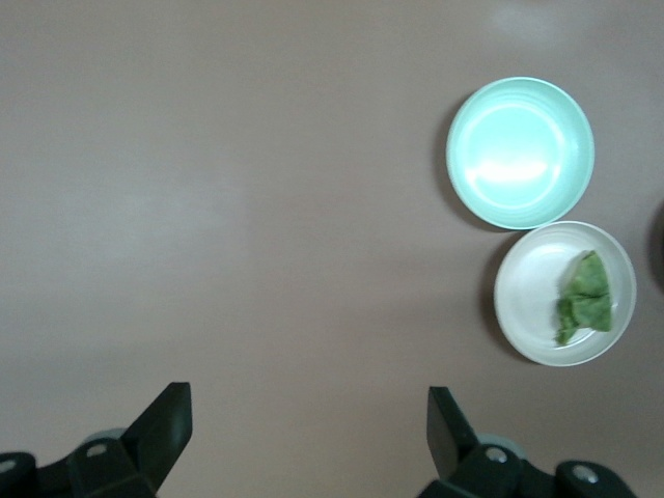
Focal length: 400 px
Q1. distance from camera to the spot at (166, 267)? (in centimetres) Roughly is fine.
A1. Roughly 53 centimetres from the viewpoint.

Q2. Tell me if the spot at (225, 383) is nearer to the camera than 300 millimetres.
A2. no

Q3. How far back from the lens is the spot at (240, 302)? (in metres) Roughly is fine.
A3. Around 0.53 metres.

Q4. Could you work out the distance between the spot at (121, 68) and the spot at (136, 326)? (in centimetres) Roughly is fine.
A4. About 33 centimetres apart.

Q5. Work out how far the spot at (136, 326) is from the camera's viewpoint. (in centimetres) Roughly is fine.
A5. That's 53 centimetres.

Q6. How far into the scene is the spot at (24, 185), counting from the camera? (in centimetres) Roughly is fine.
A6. Roughly 51 centimetres from the viewpoint.

